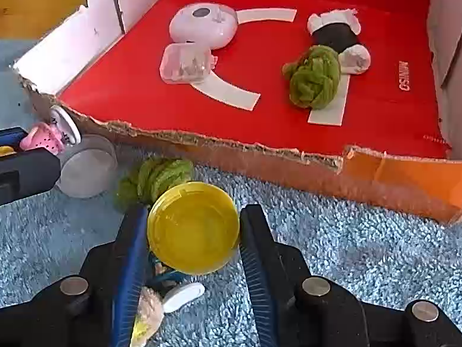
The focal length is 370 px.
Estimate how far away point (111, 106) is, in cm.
24.4
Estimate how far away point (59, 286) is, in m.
0.08
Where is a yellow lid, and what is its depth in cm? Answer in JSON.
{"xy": [192, 224], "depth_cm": 12.0}
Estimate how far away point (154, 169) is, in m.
0.18
